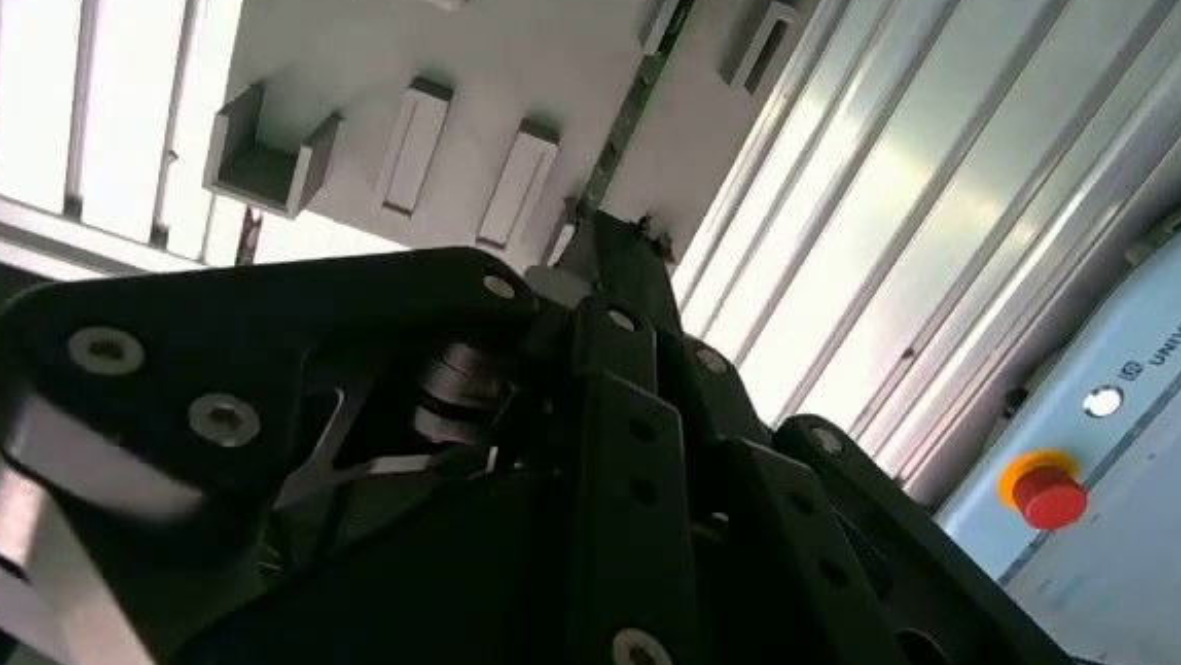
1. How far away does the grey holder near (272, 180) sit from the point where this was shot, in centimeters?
approximately 33 centimeters
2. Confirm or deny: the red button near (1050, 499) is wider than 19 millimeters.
yes
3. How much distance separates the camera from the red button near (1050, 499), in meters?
approximately 0.37 meters
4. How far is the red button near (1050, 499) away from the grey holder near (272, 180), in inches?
approximately 15 inches
